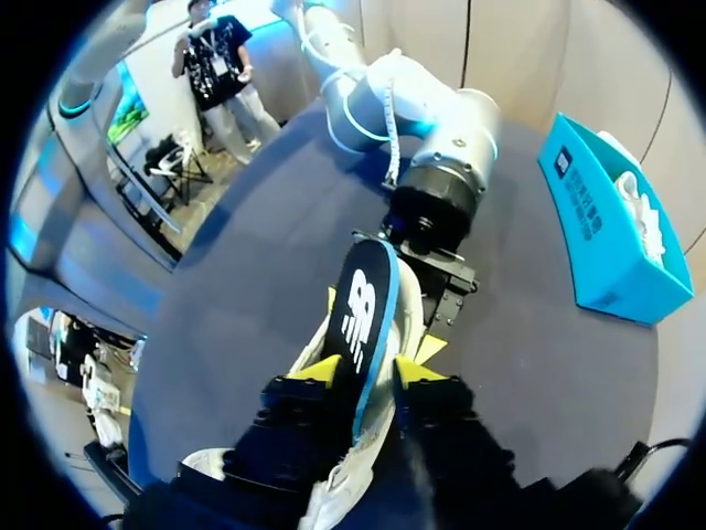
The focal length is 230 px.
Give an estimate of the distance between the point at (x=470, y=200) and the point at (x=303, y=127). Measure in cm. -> 50.6 cm.
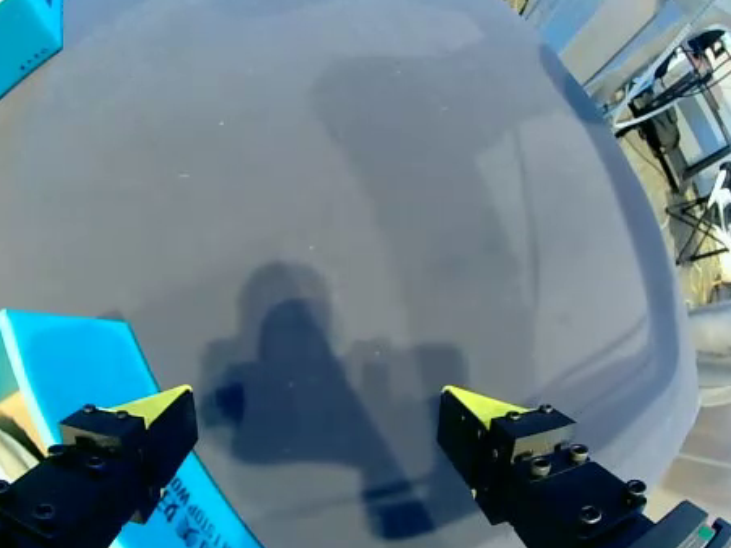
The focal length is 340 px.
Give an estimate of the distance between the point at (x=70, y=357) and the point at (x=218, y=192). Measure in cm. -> 18.1 cm.
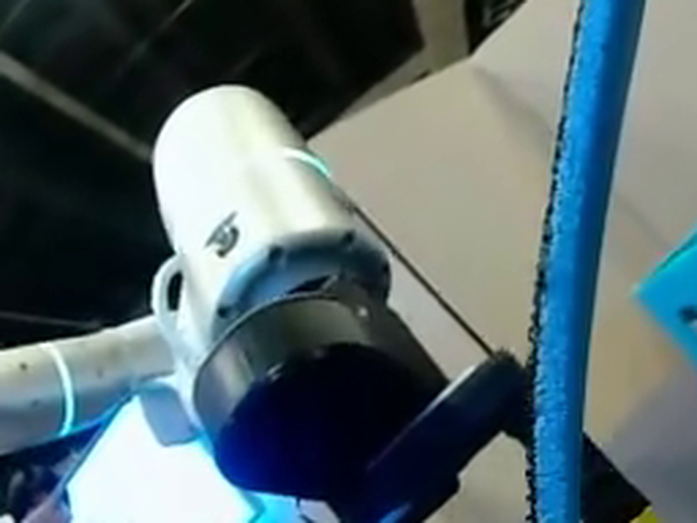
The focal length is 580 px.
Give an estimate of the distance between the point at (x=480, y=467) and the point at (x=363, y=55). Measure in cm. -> 447.4 cm.
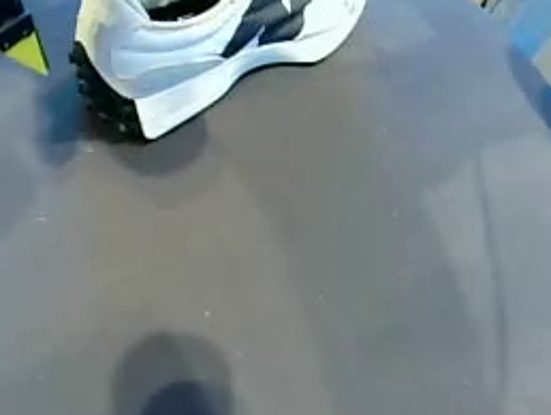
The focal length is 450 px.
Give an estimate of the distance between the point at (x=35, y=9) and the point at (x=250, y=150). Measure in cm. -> 26.8 cm.
